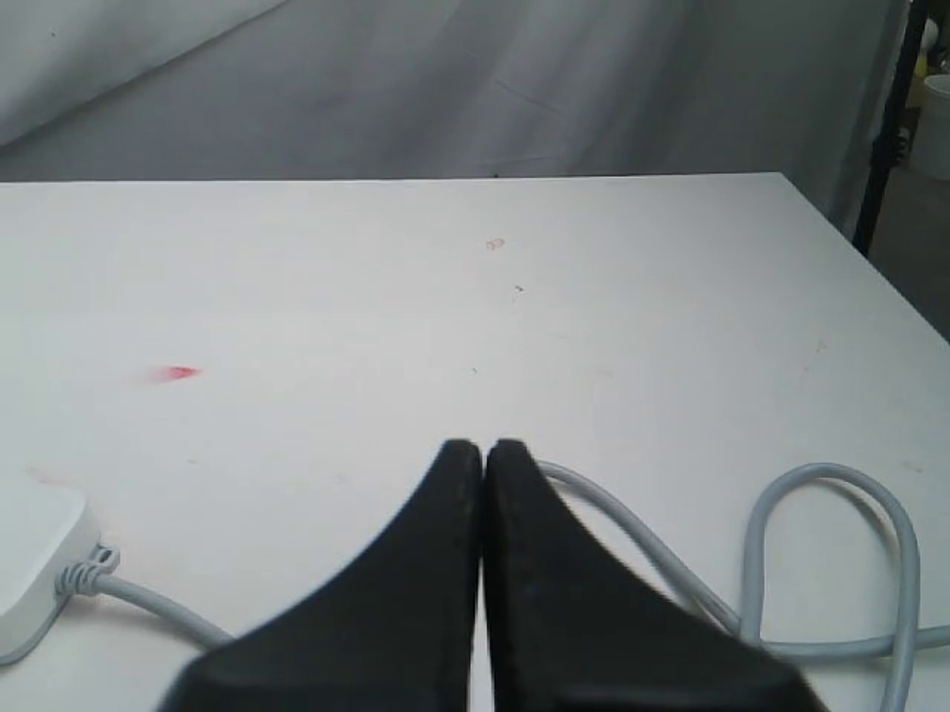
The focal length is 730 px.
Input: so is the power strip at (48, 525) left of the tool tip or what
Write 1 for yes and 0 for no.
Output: 1
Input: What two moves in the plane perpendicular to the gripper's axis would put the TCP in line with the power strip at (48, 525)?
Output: 17.1 centimeters left, 10.6 centimeters down
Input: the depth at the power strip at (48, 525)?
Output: 29.8 centimeters
